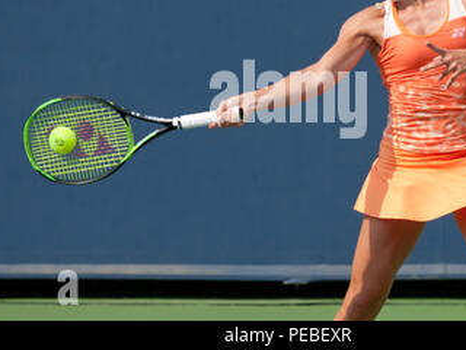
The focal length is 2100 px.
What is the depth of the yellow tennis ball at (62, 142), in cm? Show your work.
Opposite edges: (48, 140), (77, 140)
Physical span ≈ 10.9 cm
Span in the image = 77 - 48 = 29 px
Depth = focal length · physical span / span in the image = 2100 · 10.9 / 29 = 789.3 cm
